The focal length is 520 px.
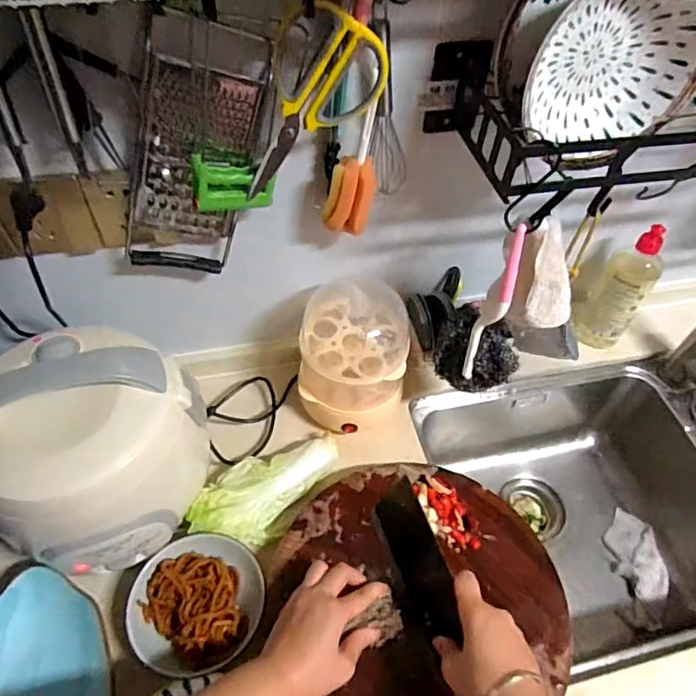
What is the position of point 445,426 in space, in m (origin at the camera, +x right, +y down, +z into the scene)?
(0.164, 0.133, 0.879)

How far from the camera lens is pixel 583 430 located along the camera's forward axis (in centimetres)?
96.5

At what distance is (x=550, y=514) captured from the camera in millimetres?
898

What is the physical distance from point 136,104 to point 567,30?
0.39 m

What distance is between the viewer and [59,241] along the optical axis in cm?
57.8

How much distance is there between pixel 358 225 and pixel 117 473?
1.182 ft

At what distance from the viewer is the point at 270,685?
1.399 feet

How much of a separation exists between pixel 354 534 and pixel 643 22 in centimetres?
57.8

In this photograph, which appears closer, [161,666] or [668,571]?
[161,666]

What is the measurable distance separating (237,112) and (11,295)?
339mm

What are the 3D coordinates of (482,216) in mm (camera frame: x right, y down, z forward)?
(178, -174, 694)

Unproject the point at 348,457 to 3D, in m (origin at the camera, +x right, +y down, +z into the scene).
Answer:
(0.001, 0.147, 0.702)

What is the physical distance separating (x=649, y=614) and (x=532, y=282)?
0.57 m

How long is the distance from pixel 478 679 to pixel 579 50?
1.786ft

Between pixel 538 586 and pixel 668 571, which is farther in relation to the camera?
pixel 668 571

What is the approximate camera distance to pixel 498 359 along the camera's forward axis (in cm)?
60.0

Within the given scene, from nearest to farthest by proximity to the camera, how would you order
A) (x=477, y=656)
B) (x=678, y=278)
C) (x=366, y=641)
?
(x=477, y=656)
(x=366, y=641)
(x=678, y=278)

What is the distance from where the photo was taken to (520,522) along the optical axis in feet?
2.03

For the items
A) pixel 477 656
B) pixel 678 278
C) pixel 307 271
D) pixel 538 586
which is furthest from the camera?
pixel 678 278

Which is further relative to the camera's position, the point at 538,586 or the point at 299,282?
the point at 299,282

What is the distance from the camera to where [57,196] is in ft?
1.80

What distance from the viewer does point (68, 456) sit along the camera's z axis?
19.88 inches

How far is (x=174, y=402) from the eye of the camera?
0.54m
